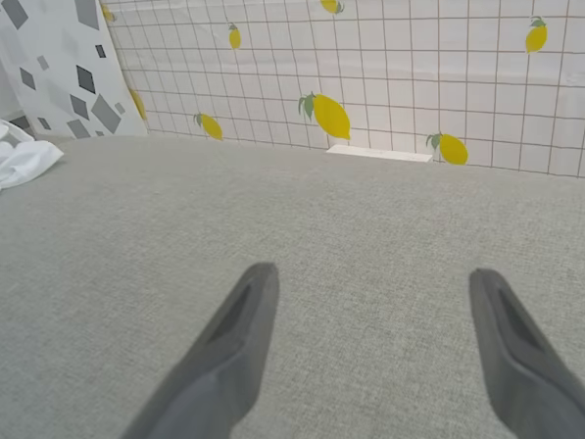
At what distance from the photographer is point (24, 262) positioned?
1.038ft

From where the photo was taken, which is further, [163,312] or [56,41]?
[56,41]

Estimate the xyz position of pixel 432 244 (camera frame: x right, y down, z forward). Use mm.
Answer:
(76, 14, 254)

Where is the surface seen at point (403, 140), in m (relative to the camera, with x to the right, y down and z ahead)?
(0.212, -0.149, 0.906)

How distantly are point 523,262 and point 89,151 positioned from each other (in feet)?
1.422

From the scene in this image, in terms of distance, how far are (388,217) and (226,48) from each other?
83.6cm

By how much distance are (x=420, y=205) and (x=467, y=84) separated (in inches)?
22.71

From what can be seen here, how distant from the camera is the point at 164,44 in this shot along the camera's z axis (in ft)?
3.653

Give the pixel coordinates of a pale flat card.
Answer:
(379, 153)

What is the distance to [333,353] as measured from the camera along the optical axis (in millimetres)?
199

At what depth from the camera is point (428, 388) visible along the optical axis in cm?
17.5

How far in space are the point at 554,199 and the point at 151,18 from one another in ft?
3.359

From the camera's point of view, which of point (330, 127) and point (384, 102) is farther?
point (330, 127)

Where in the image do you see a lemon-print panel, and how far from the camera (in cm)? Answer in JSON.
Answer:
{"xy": [511, 29], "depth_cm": 70.8}

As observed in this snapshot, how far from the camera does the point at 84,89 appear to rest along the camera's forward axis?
4.420ft

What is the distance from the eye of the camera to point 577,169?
0.749m

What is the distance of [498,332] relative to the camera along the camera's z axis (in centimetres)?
8.5

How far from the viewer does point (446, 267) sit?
23.5cm

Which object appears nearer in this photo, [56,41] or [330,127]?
[330,127]
